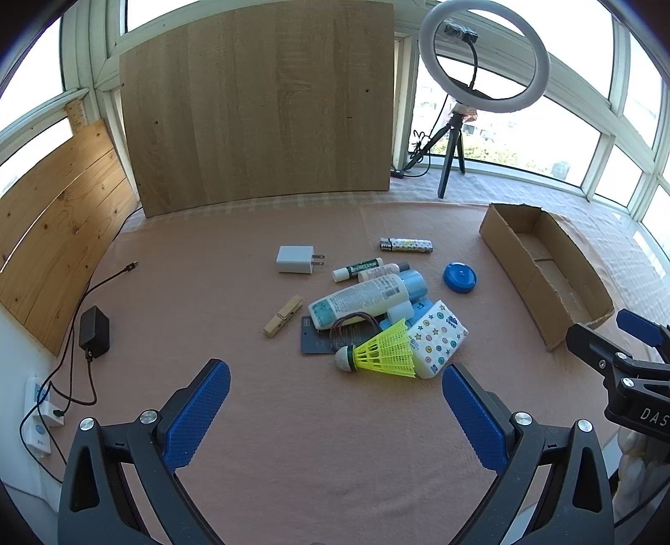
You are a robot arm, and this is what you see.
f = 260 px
Of the tissue pack at pixel 436,338 and the blue disc at pixel 459,277, the one with the larger depth is the blue disc.
The distance of the dark card at pixel 314,340 from the clothespin at pixel 284,315 is about 45 millimeters.
Comparing the lighter at pixel 406,245 and the white bottle at pixel 362,300, the more distant object is the lighter.
From the lens, the wooden board at pixel 260,105 is about 364 millimeters away.
A string stretched from the wooden board at pixel 260,105 to the lighter at pixel 406,245 would measure 358 millimeters.
The white bottle at pixel 362,300 and the blue disc at pixel 459,277 sit about 151 millimeters from each other.
